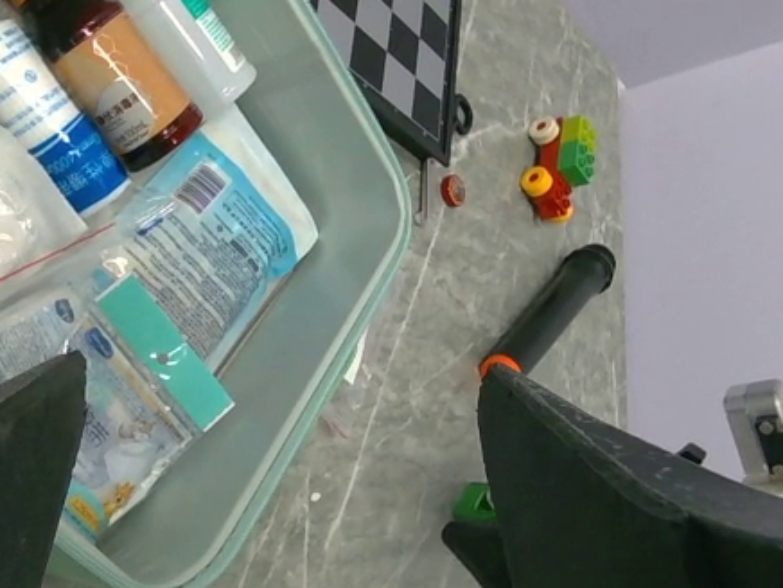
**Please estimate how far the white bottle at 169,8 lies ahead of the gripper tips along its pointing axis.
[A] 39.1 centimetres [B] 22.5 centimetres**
B

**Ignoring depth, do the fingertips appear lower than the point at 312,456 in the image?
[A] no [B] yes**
A

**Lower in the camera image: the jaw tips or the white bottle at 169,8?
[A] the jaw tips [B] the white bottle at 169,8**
A

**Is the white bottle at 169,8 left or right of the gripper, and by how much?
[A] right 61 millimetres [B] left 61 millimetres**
B

